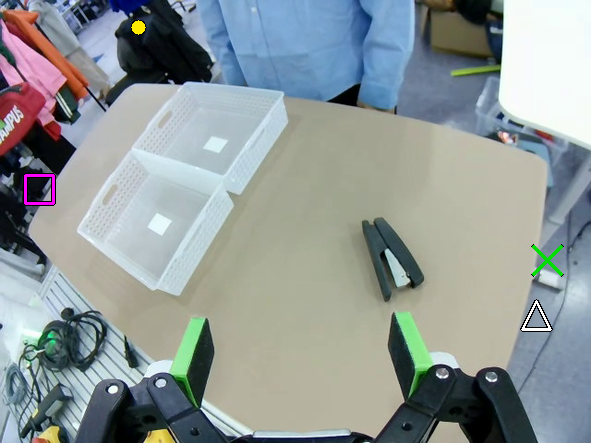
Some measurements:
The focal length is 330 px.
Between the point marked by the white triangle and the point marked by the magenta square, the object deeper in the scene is the point marked by the magenta square.
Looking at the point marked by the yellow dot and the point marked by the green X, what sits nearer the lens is the point marked by the green X.
